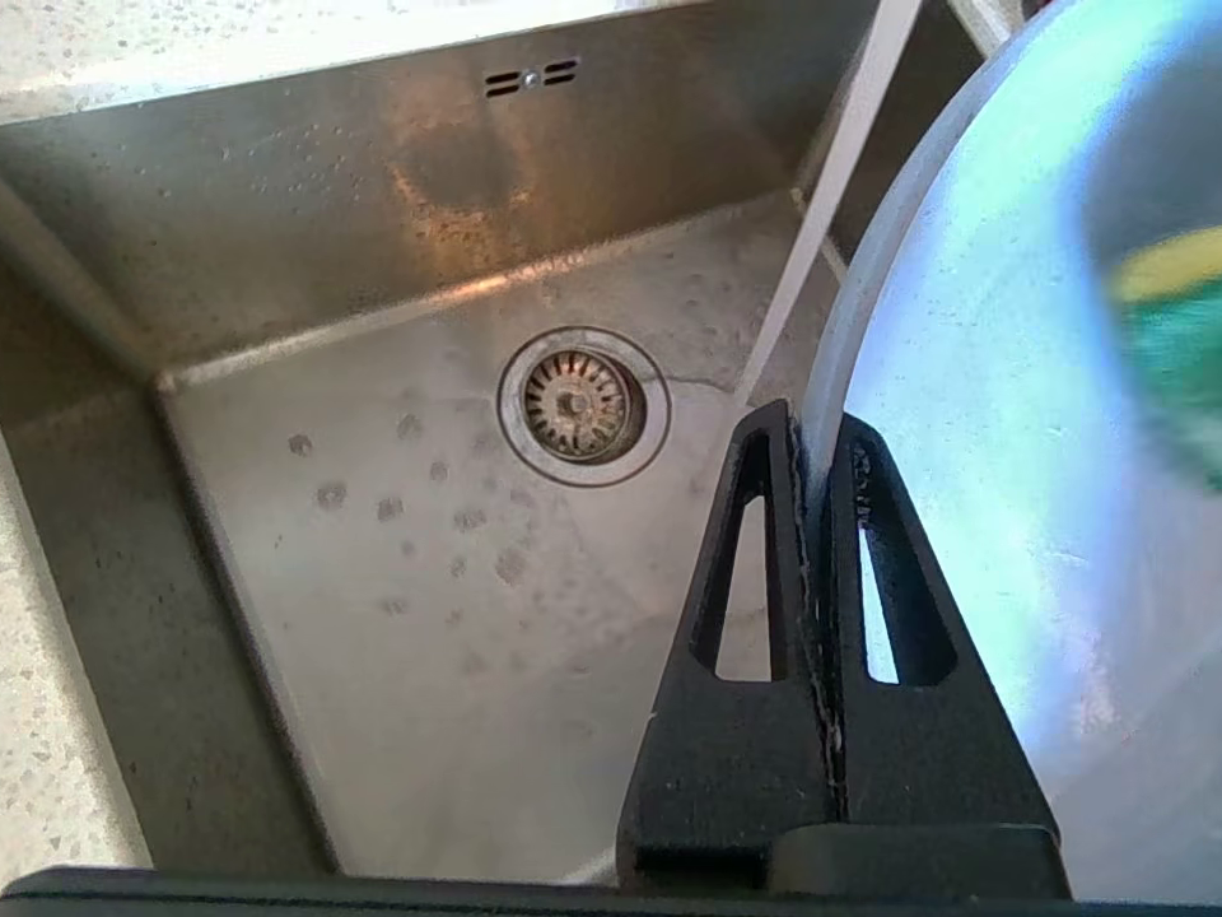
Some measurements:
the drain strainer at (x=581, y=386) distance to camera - 59.1 cm
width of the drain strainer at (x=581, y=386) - 11.8 cm
